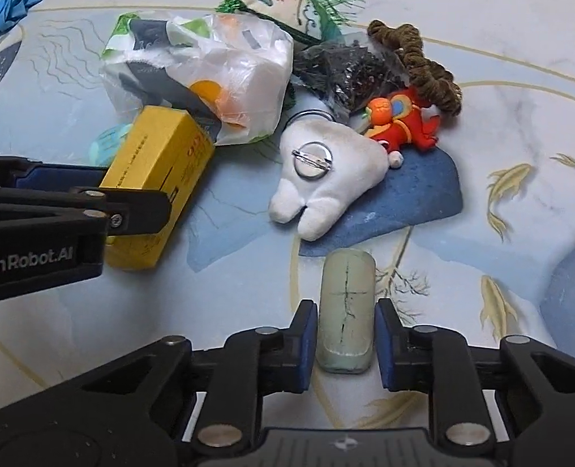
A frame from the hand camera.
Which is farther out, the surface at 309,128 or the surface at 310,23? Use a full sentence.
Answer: When the surface at 309,128 and the surface at 310,23 are compared by camera distance, the farther is the surface at 310,23.
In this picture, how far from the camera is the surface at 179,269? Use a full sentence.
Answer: In camera coordinates, the surface at 179,269 has a depth of 20.2 centimetres.
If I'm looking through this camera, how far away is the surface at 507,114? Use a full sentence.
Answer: The range from the camera to the surface at 507,114 is 21.6 centimetres.
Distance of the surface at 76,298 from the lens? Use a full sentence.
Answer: The surface at 76,298 is at a depth of 20.3 centimetres.
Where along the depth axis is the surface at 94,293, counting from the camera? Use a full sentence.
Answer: The picture puts the surface at 94,293 at a depth of 20.3 centimetres.
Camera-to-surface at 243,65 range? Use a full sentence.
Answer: The depth of the surface at 243,65 is 19.4 centimetres.
